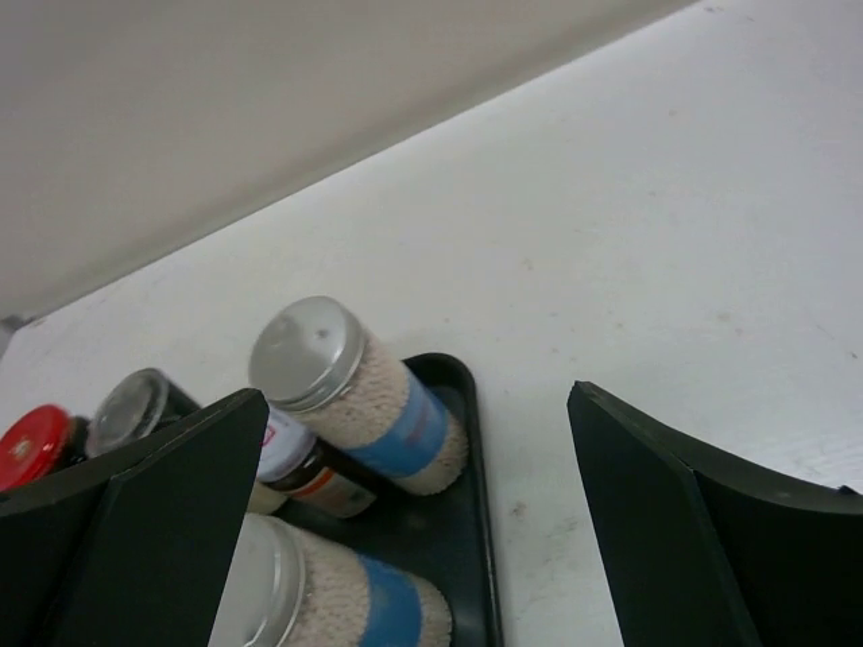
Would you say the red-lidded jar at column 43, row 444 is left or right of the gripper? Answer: Left.
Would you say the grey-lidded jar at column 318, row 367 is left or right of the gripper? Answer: Left.
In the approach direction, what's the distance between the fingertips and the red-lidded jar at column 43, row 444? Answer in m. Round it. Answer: 0.08 m.
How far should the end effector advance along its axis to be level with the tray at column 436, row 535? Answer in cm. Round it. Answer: 3 cm.
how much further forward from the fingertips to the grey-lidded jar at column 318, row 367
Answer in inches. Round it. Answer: 2 in.
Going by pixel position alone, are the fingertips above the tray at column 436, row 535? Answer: Yes.
